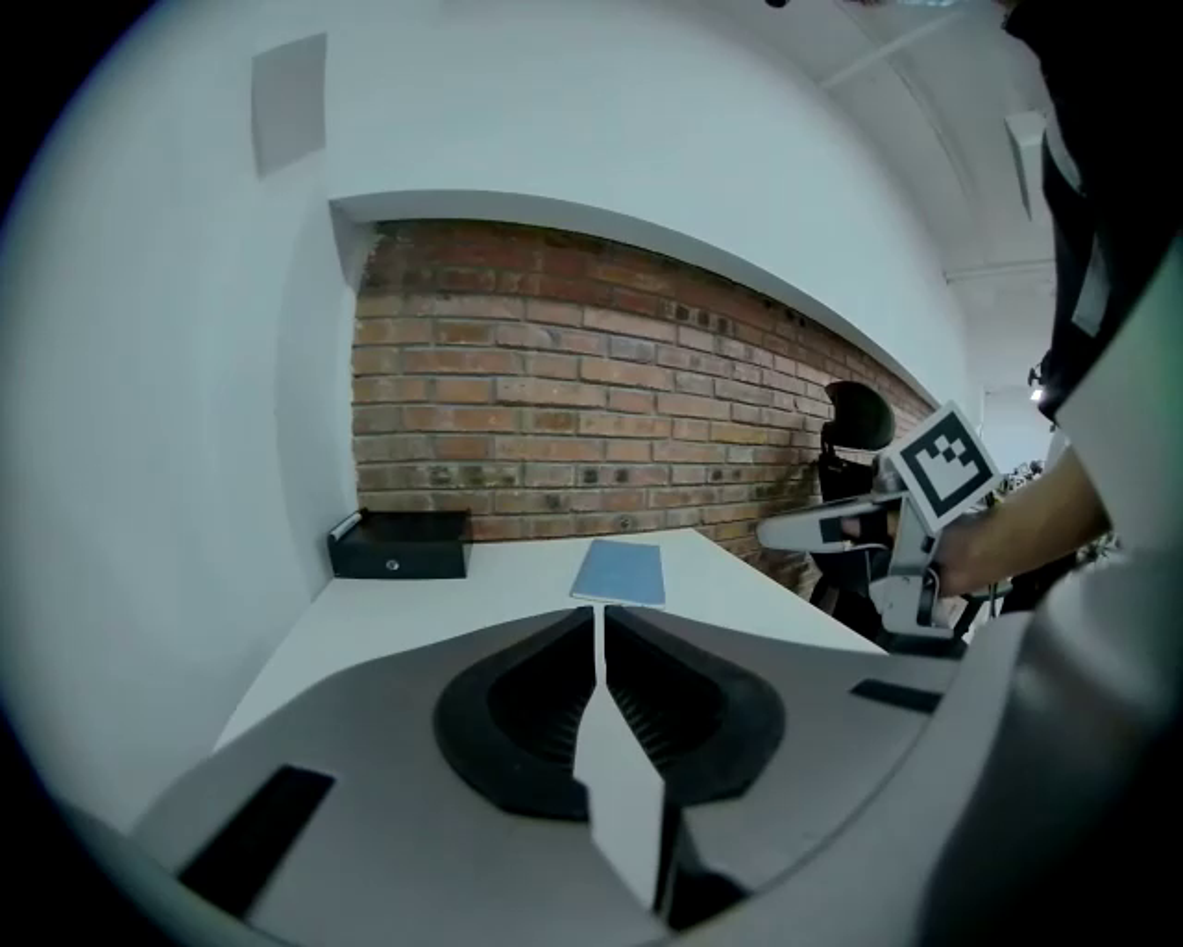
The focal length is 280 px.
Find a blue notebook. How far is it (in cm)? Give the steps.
Position in the image: (618, 570)
Edge pixels: (581, 568), (662, 577)
Apparent size = sqrt((662 - 581)^2 + (577 - 568)^2) = 81 px
Real size: about 15.3 cm
Distance from the camera = focal length * real size / apparent size = 280 * 15.3 / 81 = 52.9 cm
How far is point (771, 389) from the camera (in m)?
0.764
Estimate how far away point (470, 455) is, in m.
0.546
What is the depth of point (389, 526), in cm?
44.9
